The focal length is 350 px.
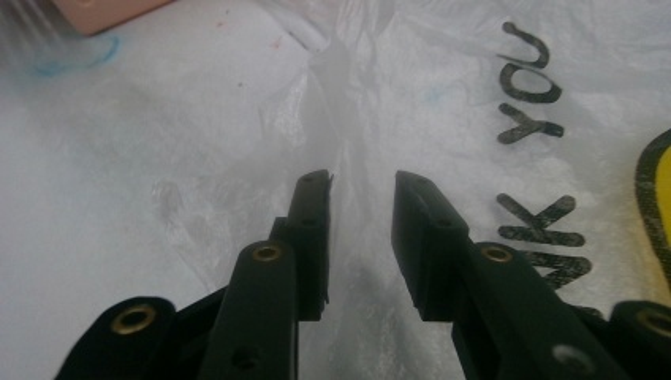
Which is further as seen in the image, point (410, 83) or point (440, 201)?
point (410, 83)

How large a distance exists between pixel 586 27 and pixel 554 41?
0.056ft

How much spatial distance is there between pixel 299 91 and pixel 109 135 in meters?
0.094

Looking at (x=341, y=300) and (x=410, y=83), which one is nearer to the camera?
(x=341, y=300)

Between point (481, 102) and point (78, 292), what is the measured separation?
184 millimetres

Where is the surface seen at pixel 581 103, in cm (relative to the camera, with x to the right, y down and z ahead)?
(11.0, -3.9, 15.3)

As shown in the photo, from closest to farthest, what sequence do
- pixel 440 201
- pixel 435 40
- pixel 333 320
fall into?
1. pixel 440 201
2. pixel 333 320
3. pixel 435 40

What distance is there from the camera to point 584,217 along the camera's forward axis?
0.124 metres

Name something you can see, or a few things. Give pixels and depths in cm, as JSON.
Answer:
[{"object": "bag", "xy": [348, 95], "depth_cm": 16.8}]

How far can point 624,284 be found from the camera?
4.33 inches

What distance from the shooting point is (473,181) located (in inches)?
5.38

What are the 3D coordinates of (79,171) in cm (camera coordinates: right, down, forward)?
(-11.5, -0.8, 15.5)

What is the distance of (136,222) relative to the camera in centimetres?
13.9

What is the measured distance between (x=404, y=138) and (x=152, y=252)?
0.369 feet

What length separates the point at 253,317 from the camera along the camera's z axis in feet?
0.181

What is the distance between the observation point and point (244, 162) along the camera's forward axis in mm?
151

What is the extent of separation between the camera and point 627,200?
4.95 inches

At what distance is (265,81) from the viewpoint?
0.179 m
